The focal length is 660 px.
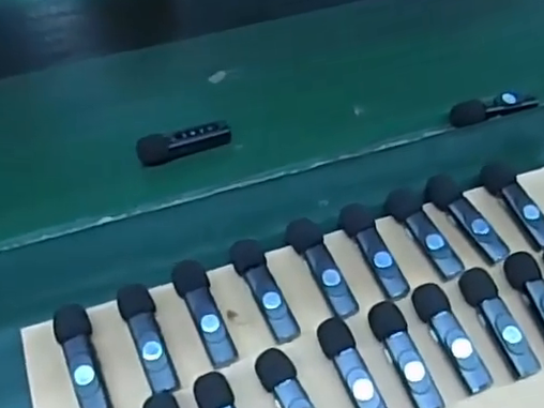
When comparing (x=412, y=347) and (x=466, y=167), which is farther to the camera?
(x=466, y=167)

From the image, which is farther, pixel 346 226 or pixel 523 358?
pixel 346 226

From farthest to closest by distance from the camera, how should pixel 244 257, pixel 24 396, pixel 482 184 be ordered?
pixel 482 184 > pixel 244 257 > pixel 24 396

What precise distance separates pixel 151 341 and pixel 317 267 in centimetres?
10.4

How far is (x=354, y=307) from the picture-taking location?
381 mm

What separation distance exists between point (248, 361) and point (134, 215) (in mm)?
132

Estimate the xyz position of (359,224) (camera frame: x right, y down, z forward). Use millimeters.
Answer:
(53, 12, 405)

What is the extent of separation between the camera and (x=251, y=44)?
0.558 m

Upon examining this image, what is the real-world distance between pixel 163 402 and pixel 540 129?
1.041 ft

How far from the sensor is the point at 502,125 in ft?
1.545

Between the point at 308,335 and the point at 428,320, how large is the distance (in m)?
0.069

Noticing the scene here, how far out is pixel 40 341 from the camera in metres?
0.364

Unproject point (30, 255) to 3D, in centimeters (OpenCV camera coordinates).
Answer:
(-14.9, 3.2, 41.0)

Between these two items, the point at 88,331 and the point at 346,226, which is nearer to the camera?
the point at 88,331

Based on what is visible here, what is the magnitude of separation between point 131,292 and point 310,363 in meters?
0.108

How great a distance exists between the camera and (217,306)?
1.252ft

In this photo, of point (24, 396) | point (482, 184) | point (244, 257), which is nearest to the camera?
point (24, 396)

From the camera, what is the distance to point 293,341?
1.211 ft

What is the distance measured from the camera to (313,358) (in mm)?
364

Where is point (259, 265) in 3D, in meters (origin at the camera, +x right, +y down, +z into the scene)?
(-0.007, 0.036, 0.390)

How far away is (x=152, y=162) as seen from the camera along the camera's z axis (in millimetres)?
451

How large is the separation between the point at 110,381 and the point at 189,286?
66 millimetres

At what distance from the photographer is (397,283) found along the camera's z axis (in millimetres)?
390
